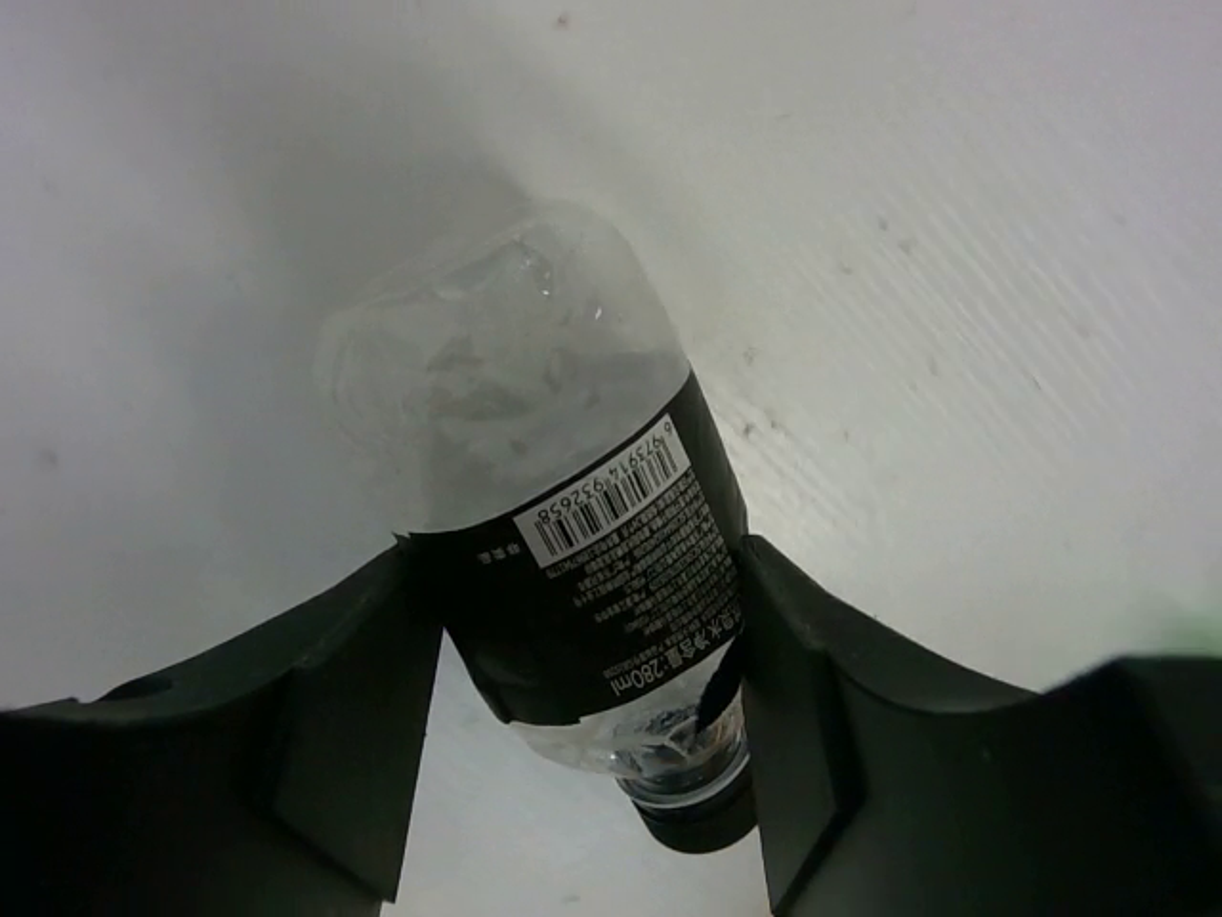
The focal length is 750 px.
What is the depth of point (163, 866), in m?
0.062
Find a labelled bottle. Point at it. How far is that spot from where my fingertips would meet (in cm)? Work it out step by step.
Where the fingertips would meet: at (586, 551), depth ≈ 14.9 cm
Labelled bottle: at (510, 390), depth ≈ 12.6 cm
Forward = object depth - fingertip depth = 12.6 - 14.9 = -2.3 cm
Right of the fingertips ≈ -1.2 cm
Down from the fingertips ≈ -3.0 cm
Total distance = sqrt(forward^2 + right^2 + down^2) = sqrt((-2.3)^2 + (-1.2)^2 + (-3.0)^2) = 4.0 cm
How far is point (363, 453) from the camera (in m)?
0.175
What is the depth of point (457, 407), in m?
0.126
